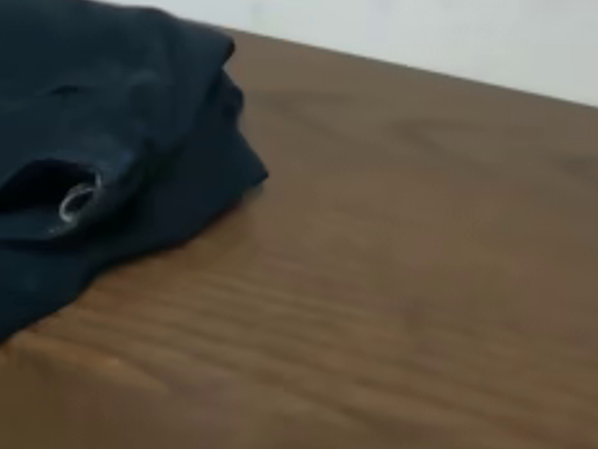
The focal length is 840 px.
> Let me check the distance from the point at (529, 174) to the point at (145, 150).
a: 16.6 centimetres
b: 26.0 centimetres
b
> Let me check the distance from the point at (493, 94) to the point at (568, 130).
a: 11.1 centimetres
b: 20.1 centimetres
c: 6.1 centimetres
c
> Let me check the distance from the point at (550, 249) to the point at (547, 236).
1.2 centimetres.
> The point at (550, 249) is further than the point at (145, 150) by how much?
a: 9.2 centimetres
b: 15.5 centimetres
a
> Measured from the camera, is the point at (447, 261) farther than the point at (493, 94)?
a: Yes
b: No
b
